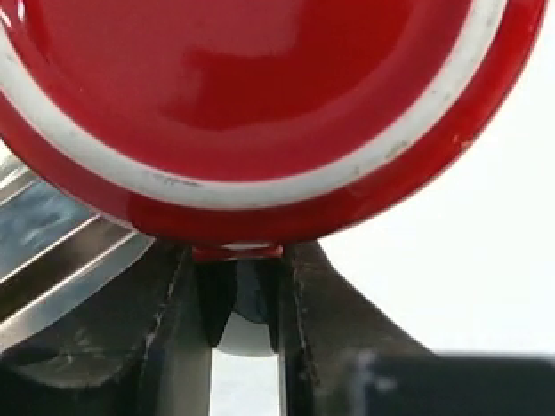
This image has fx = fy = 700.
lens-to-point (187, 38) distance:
98 millimetres
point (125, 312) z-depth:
91 millimetres
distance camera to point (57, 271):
227 millimetres
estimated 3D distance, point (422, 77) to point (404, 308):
169 millimetres
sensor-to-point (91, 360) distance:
72 millimetres
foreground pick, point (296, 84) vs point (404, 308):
point (296, 84)
